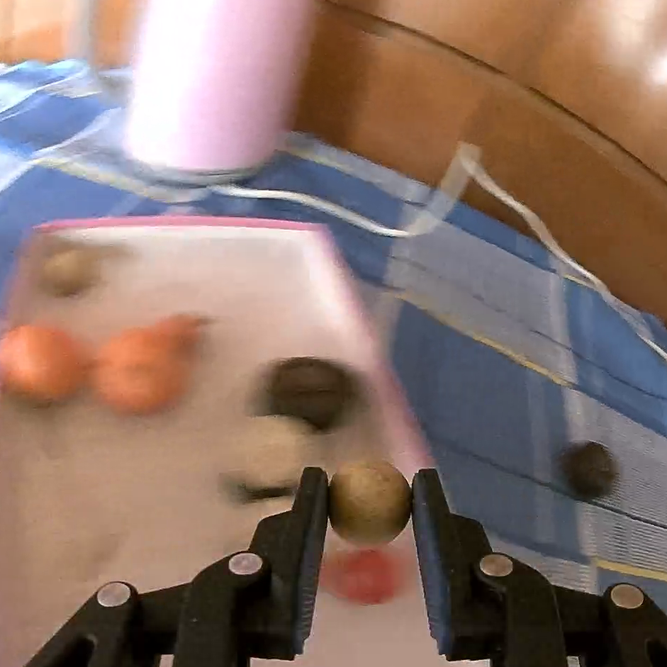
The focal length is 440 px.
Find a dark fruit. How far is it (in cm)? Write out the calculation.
Pixel: (309, 392)
Opposite edges: (264, 375), (354, 408)
Size in pixels = √((354 − 264)² + (408 − 375)²) = 96 px
True size ≈ 4.4 cm
Distance = focal length × true size ÷ size in pixels = 440 × 4.4 ÷ 96 = 20.2 cm
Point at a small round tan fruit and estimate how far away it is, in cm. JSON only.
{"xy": [371, 501], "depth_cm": 10.1}
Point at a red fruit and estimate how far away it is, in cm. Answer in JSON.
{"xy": [364, 574], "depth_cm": 15.6}
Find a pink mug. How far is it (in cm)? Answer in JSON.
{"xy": [214, 34], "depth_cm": 22.3}
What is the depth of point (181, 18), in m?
0.207
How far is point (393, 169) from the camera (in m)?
0.466
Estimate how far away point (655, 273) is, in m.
0.479
